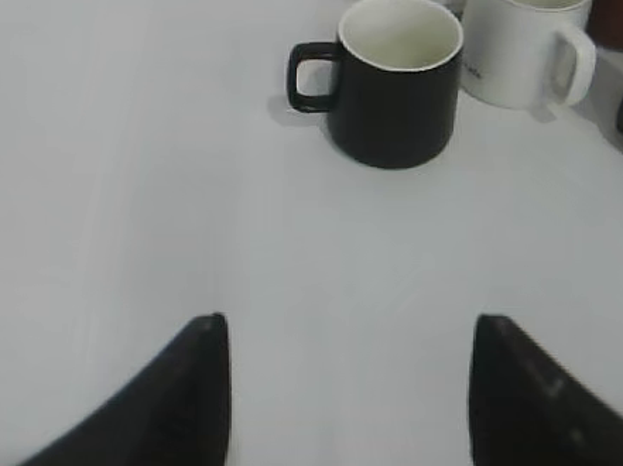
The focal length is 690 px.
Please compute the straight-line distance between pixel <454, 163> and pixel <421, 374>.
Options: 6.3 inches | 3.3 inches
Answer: 6.3 inches
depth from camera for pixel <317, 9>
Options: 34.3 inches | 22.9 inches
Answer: 22.9 inches
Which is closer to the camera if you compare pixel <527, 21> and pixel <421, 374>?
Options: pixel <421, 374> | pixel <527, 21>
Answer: pixel <421, 374>
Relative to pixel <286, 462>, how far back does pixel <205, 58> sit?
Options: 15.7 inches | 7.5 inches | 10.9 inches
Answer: 7.5 inches
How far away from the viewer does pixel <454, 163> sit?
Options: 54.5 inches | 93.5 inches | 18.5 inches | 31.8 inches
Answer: 18.5 inches
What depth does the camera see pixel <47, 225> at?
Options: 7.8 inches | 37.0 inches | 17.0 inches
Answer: 17.0 inches
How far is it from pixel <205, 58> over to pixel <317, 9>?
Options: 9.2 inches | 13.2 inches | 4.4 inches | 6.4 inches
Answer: 4.4 inches
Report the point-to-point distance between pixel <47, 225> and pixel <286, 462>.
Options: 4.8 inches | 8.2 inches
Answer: 8.2 inches
